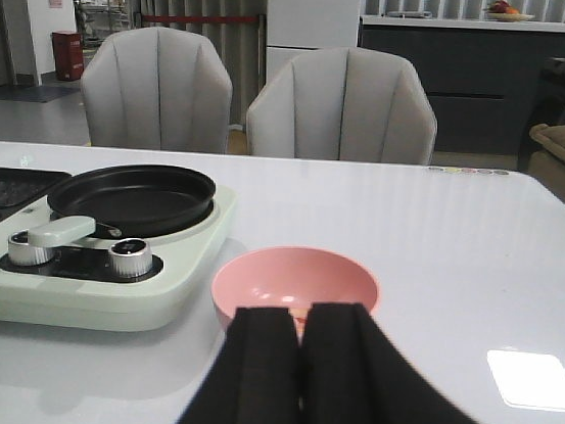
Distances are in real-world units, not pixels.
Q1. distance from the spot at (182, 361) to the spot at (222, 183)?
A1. 416 millimetres

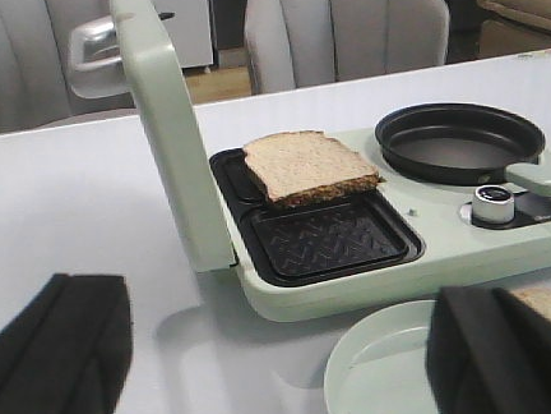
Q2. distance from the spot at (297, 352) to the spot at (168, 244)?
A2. 196 millimetres

